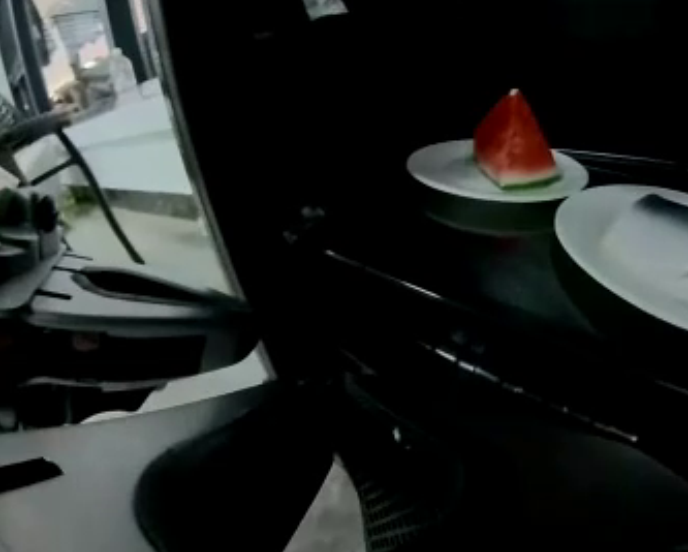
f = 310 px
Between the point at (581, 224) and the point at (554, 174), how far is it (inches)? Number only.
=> 2.5
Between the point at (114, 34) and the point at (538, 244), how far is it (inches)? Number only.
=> 60.8
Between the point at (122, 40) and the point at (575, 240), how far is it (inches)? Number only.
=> 61.2
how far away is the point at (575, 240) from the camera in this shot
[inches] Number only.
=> 5.6
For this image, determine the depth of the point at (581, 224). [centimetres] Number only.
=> 14.9
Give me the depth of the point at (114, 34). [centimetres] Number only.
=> 84.7
